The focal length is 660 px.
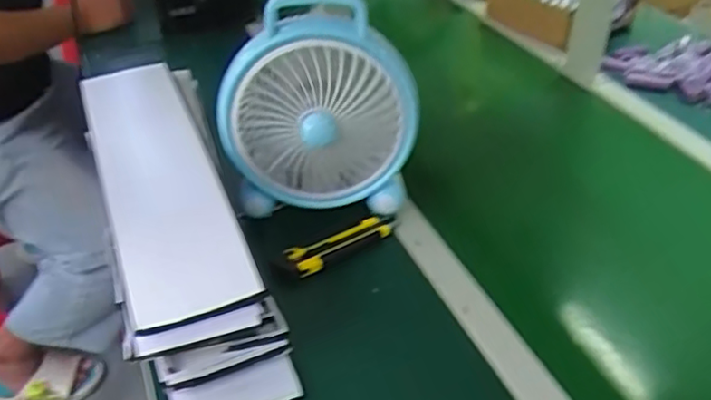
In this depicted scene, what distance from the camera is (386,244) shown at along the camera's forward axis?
743 mm

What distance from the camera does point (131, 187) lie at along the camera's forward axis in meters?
1.132

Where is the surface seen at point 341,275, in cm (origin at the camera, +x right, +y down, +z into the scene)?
(-1.6, 8.0, 70.1)

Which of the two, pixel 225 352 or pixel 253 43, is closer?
pixel 225 352

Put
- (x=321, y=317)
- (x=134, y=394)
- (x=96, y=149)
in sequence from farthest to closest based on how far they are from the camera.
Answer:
(x=134, y=394)
(x=96, y=149)
(x=321, y=317)

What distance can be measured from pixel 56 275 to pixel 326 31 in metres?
0.805

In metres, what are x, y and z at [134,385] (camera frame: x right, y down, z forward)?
(-0.490, 0.410, 1.444)

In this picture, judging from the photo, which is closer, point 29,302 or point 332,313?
point 332,313

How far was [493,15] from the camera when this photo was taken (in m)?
1.319

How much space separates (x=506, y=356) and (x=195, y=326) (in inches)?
11.30

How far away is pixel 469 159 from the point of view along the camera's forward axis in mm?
1616

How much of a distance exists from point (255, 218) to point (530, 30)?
82.4 cm

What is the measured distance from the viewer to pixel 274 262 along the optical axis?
27.46 inches

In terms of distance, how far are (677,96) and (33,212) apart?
3.672 ft

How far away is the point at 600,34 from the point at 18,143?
3.266ft

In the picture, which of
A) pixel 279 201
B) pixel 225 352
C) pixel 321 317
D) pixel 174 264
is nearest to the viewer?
pixel 225 352

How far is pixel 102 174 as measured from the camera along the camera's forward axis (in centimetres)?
110.4

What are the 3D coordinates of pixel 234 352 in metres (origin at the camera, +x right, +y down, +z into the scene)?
(-0.106, 0.133, 0.571)

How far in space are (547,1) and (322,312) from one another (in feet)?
2.926

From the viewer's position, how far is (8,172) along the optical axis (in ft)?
3.803

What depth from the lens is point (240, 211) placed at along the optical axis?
773 millimetres

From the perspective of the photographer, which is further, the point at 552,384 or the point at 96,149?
the point at 96,149

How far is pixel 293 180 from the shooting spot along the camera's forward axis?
2.519 ft
